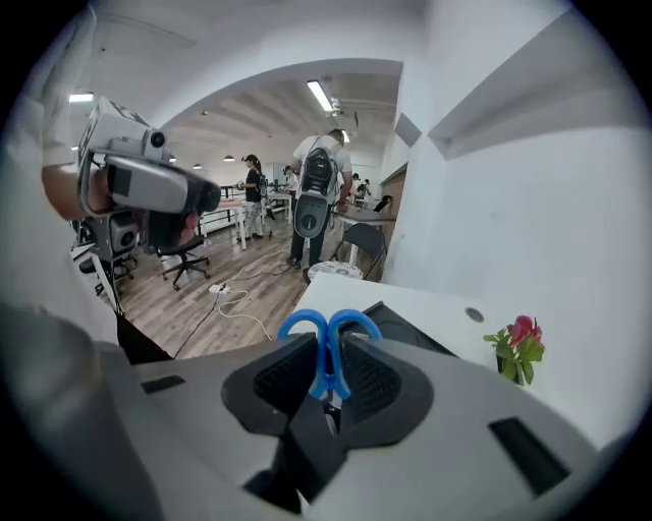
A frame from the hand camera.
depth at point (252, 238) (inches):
111.5
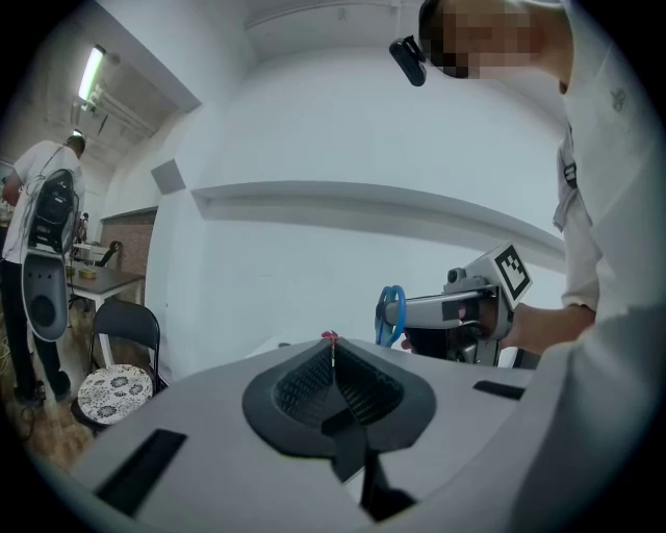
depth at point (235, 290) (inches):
32.2
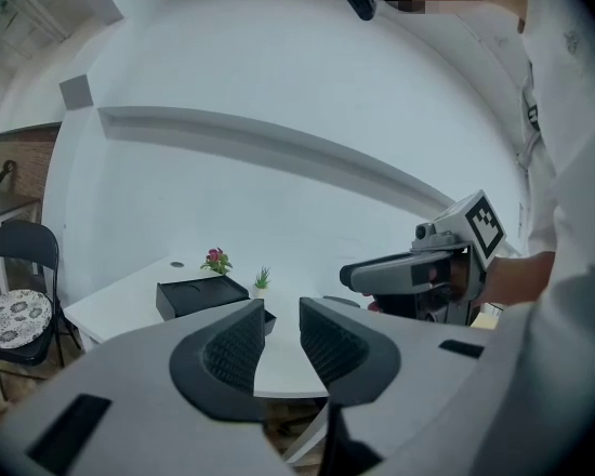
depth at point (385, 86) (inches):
25.3
